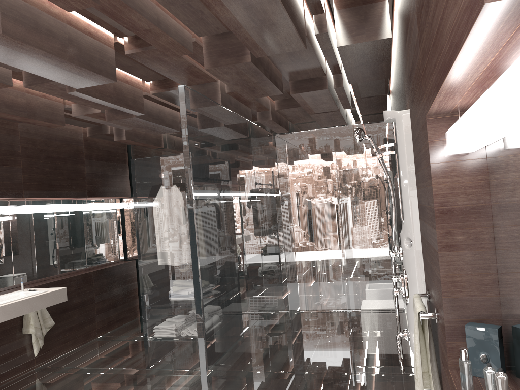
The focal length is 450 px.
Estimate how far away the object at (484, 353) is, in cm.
153.9
